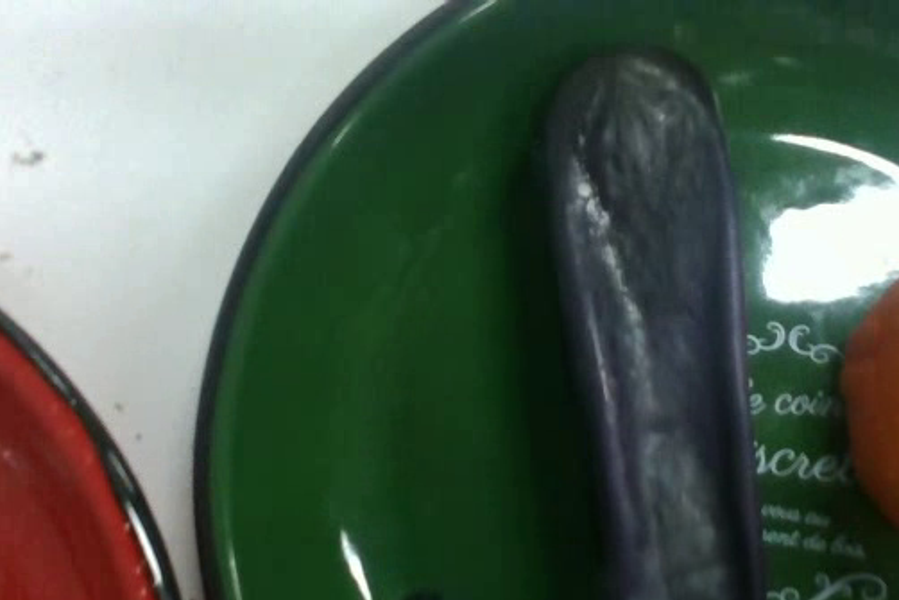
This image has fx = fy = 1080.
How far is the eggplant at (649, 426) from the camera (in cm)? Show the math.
Actual size ≈ 3.0 cm
Edges: (591, 432), (748, 416)
Size in pixels = √((748 − 591)² + (432 − 416)²) = 158 px
Depth = focal length × actual size ÷ size in pixels = 1080 × 3.0 ÷ 158 = 20.5 cm
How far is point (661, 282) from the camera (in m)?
0.211
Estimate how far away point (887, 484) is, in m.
0.217
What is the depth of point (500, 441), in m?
0.238
